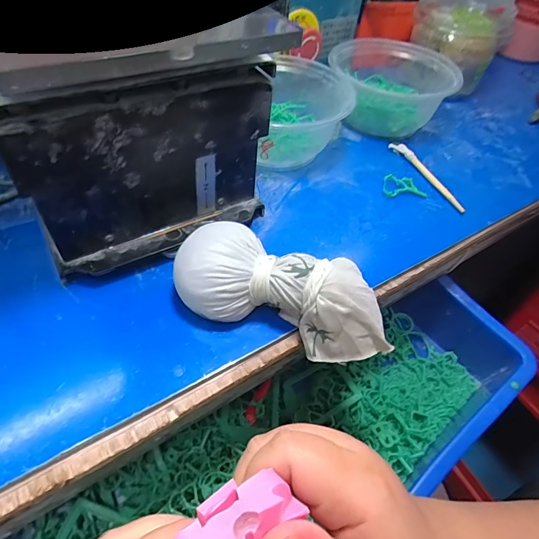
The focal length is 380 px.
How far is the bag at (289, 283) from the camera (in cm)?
24.4
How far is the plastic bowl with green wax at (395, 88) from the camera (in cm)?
42.3
